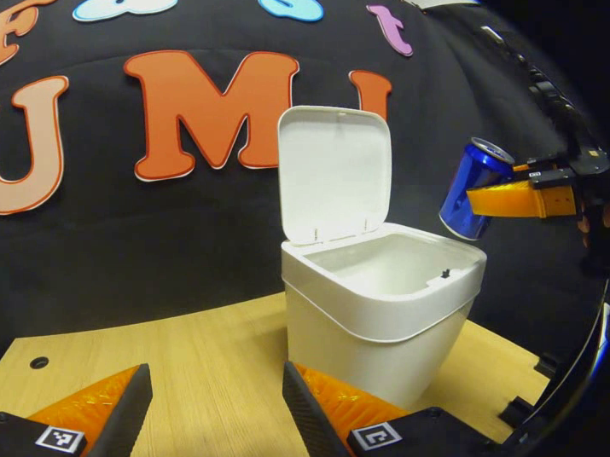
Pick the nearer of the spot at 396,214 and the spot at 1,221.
spot at 1,221
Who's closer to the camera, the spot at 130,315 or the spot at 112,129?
spot at 112,129
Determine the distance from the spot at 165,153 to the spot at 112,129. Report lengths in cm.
12.3
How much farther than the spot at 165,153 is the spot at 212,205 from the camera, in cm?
9.2
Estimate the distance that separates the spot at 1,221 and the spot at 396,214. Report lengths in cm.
99.5
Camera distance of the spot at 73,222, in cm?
39.7
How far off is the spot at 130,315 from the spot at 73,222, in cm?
30.0
